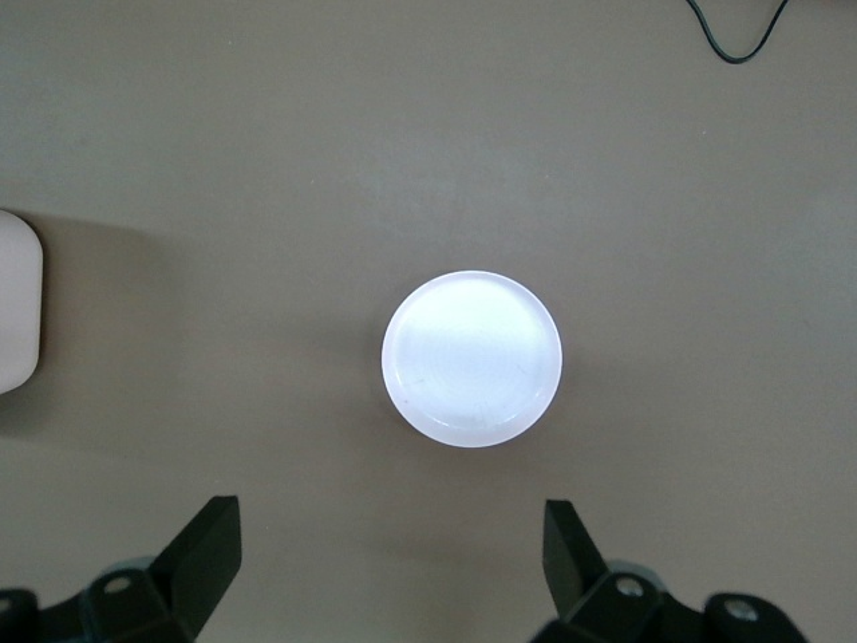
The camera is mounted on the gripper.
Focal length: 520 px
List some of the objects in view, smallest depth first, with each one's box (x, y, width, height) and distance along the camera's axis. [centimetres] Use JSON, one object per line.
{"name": "white plastic box", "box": [0, 210, 43, 184], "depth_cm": 51.9}
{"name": "white round plate", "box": [382, 271, 180, 176], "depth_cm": 54.6}

